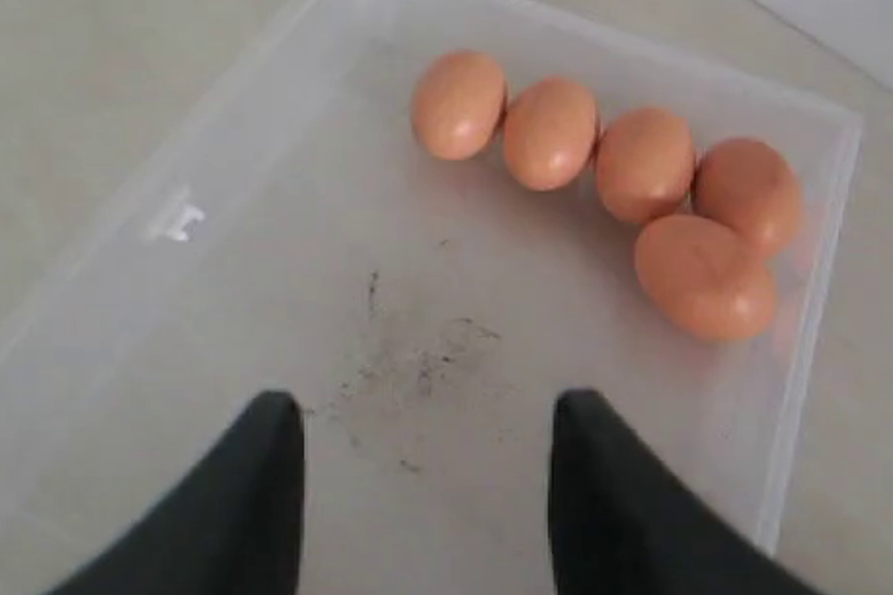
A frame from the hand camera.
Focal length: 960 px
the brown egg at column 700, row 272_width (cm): 5.9
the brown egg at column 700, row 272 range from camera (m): 0.369
